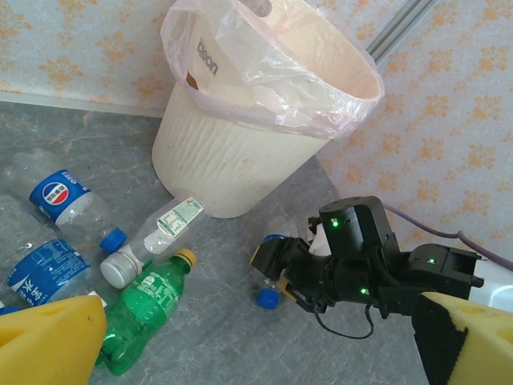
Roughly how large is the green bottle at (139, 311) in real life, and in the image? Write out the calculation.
Actual size: about 16.0 cm
Edge pixels: (100, 363), (188, 249)
Size in pixels = sqrt((188 - 100)^2 + (363 - 249)^2) = 144 px
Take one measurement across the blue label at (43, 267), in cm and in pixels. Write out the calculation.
Actual size: about 4.5 cm
Edge pixels: (31, 252), (59, 287)
Size in pixels = sqrt((59 - 31)^2 + (287 - 252)^2) = 45 px
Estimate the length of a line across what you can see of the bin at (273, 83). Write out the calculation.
Actual size: about 28.9 cm
Edge pixels: (166, 109), (372, 109)
Size in pixels = 372 - 166 = 206 px
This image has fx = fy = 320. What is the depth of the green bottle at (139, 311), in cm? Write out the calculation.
Distance = focal length * actual size / size in pixels = 320 * 16.0 / 144 = 35.6 cm
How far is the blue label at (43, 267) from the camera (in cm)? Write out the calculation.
Distance = focal length * actual size / size in pixels = 320 * 4.5 / 45 = 32.0 cm
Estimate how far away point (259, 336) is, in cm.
45.8
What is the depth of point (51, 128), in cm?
47.3
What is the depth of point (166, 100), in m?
0.641
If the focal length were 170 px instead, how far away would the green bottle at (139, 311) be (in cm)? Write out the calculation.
Distance = focal length * actual size / size in pixels = 170 * 16.0 / 144 = 18.9 cm
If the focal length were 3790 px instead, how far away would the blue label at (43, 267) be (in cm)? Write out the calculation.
Distance = focal length * actual size / size in pixels = 3790 * 4.5 / 45 = 379.0 cm
